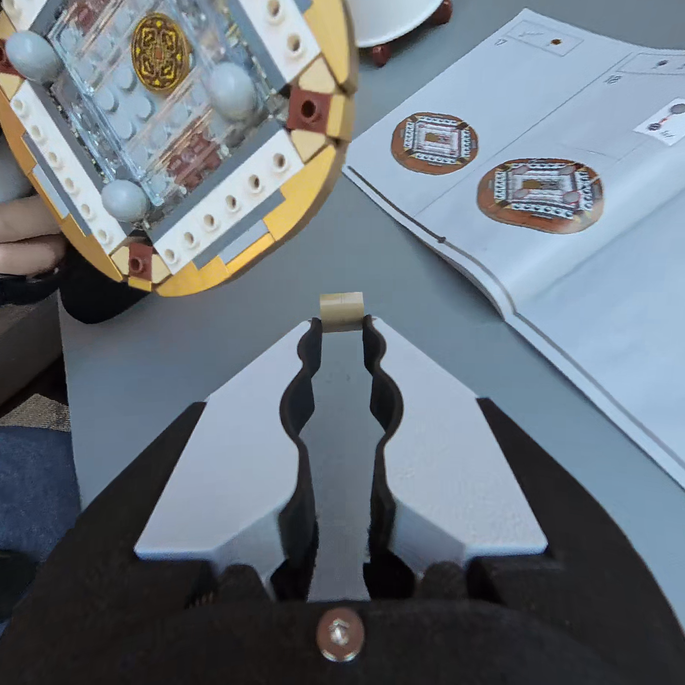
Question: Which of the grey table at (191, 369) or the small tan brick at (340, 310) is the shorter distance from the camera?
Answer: the small tan brick

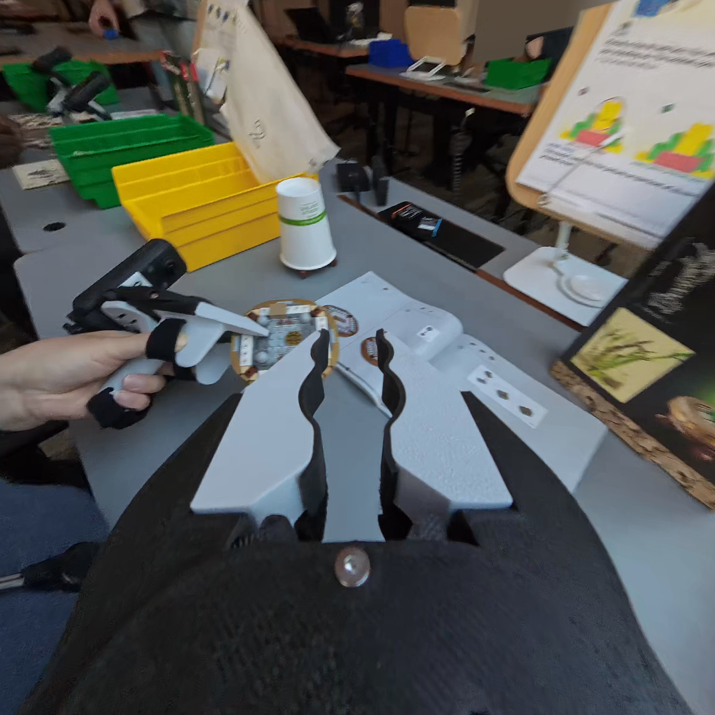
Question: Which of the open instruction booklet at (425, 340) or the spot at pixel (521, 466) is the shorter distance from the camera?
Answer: the spot at pixel (521, 466)

